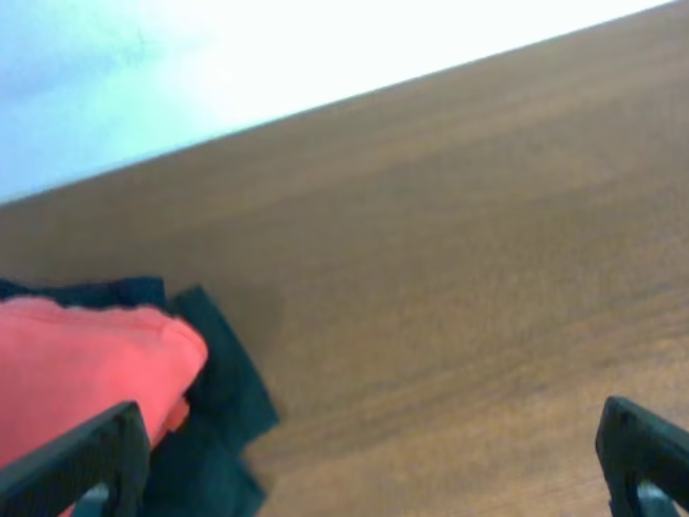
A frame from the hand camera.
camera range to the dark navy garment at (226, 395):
36.5 centimetres
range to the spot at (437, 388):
33.9 centimetres
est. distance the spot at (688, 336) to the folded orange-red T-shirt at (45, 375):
43.2 centimetres
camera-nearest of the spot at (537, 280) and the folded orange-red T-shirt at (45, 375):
The folded orange-red T-shirt at (45, 375)
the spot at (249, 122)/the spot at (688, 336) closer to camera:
The spot at (688, 336)
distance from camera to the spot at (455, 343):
35.7 centimetres
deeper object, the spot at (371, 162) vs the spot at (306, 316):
The spot at (371, 162)
